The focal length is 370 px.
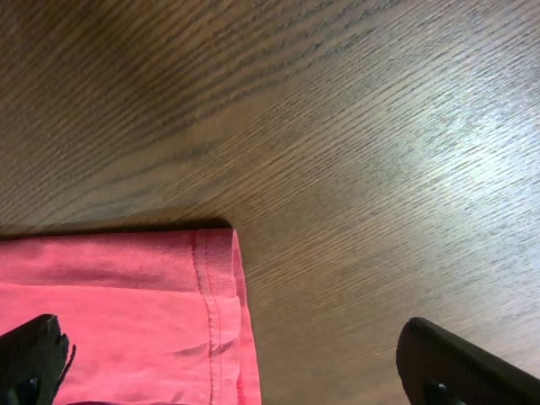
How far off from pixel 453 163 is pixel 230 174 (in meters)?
0.101

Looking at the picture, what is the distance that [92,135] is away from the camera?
149 mm

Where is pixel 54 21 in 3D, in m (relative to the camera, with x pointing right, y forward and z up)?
(-0.078, 0.124, 0.066)

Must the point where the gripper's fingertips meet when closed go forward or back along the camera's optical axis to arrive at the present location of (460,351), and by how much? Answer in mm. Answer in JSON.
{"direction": "back", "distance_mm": 17}

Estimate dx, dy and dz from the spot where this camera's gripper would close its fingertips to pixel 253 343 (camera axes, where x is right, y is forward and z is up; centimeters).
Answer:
(0.0, 13.7, -5.5)

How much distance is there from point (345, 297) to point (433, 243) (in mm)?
56

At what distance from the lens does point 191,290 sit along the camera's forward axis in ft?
0.641

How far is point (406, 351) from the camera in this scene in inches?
3.81

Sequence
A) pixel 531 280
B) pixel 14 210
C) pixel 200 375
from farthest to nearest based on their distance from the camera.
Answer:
1. pixel 200 375
2. pixel 531 280
3. pixel 14 210

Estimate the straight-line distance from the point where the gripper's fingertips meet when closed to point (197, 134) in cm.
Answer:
8.9

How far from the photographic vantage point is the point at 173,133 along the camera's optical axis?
0.152 meters

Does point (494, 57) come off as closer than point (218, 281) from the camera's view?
Yes

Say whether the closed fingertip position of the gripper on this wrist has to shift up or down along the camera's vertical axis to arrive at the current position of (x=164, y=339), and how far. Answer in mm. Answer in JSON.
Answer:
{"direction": "down", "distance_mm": 49}

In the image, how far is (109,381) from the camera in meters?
0.243

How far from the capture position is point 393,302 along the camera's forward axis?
0.728ft

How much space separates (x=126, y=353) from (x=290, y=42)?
20.6 centimetres

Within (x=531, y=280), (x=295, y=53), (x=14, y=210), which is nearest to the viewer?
(x=295, y=53)

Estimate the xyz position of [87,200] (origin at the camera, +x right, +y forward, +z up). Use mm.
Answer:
(-88, 166, 1)

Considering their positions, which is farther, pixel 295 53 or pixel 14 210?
pixel 14 210

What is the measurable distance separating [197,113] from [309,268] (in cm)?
10.4

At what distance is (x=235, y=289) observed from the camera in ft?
0.647

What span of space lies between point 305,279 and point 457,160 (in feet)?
0.312

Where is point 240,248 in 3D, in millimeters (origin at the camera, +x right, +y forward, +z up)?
(-16, 190, -24)

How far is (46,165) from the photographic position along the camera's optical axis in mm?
155

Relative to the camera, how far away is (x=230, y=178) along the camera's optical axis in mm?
167

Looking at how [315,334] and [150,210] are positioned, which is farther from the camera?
[315,334]

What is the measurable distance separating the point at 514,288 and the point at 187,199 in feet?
0.632
